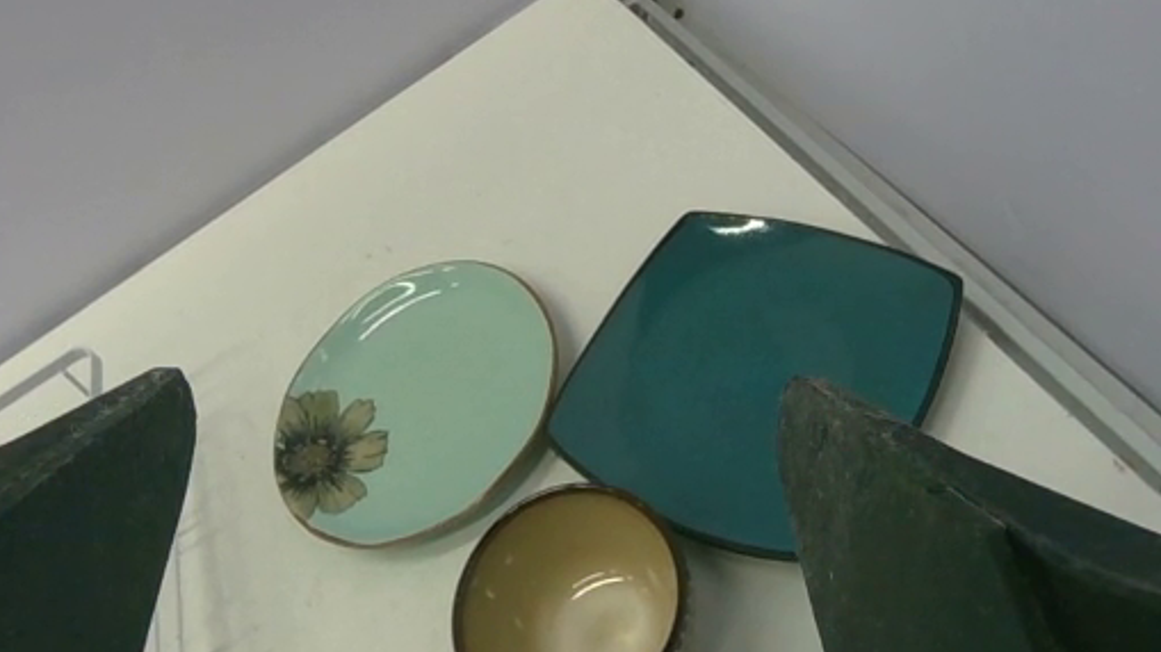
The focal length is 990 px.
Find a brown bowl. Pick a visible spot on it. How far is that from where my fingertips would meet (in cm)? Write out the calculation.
Where the fingertips would meet: pixel (480, 389), depth ≈ 14.9 cm
Brown bowl: pixel (571, 589), depth ≈ 48.4 cm
Forward = object depth - fingertip depth = 48.4 - 14.9 = 33.5 cm
Right of the fingertips ≈ 3.7 cm
Down from the fingertips ≈ 13.9 cm
Straight-line distance = √(forward² + right² + down²) = √(33.5² + 3.7² + 13.9²) = 36.5 cm
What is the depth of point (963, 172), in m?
0.526
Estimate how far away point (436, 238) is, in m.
0.722
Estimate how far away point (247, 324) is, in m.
0.758
